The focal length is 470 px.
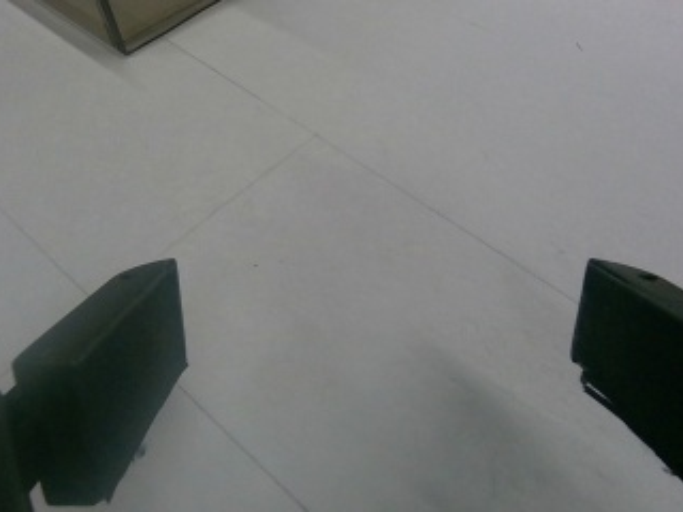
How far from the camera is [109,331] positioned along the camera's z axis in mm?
67

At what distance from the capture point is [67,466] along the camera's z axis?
62mm

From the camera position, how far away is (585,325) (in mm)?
93

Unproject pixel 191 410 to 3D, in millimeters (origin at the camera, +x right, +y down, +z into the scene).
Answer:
(-40, 41, 123)

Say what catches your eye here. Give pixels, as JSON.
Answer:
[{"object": "box", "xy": [116, 18]}]

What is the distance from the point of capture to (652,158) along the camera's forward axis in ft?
0.629

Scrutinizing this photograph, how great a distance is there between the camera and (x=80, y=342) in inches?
2.48

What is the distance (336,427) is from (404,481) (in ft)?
0.072

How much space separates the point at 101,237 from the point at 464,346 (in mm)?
119

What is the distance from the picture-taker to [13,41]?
0.626 feet

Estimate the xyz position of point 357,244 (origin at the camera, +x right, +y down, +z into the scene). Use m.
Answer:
(0.005, -0.004, 0.156)

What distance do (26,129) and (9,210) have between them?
0.037 m

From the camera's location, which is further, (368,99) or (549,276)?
(368,99)

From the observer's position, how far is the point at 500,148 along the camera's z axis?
187 millimetres

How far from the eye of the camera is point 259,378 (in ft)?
0.424

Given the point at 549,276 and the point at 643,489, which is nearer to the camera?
the point at 643,489

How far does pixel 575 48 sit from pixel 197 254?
208mm

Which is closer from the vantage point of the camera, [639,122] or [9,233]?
[9,233]
